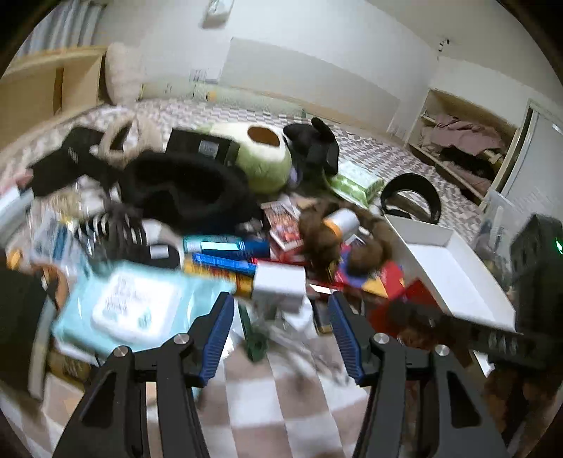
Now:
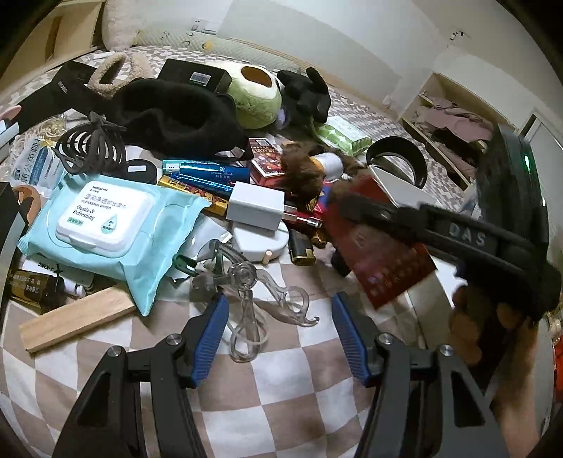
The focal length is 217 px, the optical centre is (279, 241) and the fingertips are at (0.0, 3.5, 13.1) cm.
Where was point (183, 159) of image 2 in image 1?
[202, 234]
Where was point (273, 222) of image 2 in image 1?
[297, 302]
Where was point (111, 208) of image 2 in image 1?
[143, 302]
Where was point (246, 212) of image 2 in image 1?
[271, 296]
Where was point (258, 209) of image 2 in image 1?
[282, 294]
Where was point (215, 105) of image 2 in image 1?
[226, 179]
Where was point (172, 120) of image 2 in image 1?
[186, 194]
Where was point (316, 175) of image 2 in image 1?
[334, 244]
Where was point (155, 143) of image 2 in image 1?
[172, 220]
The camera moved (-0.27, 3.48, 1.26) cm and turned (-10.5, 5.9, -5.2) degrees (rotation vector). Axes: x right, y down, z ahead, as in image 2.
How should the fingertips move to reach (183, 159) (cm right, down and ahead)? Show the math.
Same point in image 1: (202, 234)
Lens distortion: too large to triangulate
Depth by eye ≈ 22.6 cm
Right of the camera ≈ -11.4 cm
Down from the camera ≈ -9.8 cm
Offset = (right, down, depth) − fingertips = (-11.4, -9.8, 22.6) − (0.0, 3.5, 13.1) = (-11.4, -13.3, 9.5) cm
Between the fingers? no
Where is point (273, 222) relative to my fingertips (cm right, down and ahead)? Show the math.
Same point in image 1: (297, 302)
Lens distortion: small
Corrected for the turn = (297, 302) rotated by (10.5, -5.9, 5.2) degrees = (271, 261)
Shift in y = 261 − 222 = 39 px
Pixels from centre = 261 − 241 = 20 px
Depth = (focal length × move down − pixels from centre × move ahead) / shift = (217 × 3.48 − 20 × 1.26) / 39 = (755.16 − 25.2) / 39 = 729.96 / 39 = 18.7 cm
Right of the camera = (x − centre x) × depth / focal length = (273 − 279) × 18.7 / 217 = -0.5 cm
Down from the camera = (y − centre y) × depth / focal length = (222 − 241) × 18.7 / 217 = -1.6 cm
Offset = (right, down, depth) − fingertips = (-0.5, -1.6, 18.7) − (0.0, 3.5, 13.1) = (-0.5, -5.1, 5.6) cm
Between the fingers? no
